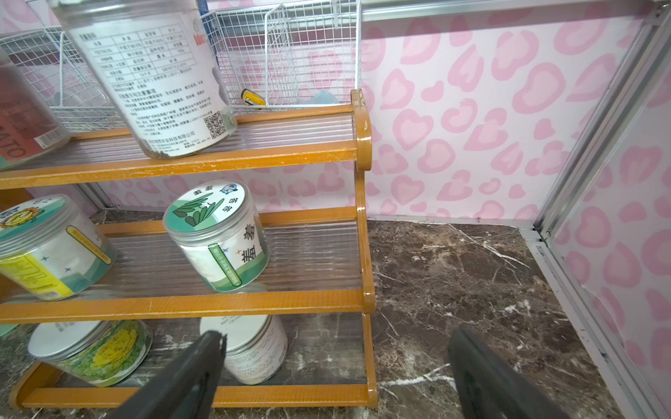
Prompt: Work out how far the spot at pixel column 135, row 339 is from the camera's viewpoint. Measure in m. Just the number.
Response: 0.346

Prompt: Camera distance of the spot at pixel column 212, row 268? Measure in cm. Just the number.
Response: 23.9

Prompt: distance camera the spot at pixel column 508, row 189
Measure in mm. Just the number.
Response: 499

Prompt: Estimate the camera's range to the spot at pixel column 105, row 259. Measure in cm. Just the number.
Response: 30.2

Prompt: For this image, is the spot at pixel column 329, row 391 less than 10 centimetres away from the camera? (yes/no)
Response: no

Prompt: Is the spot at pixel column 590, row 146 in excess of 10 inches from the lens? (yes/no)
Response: yes

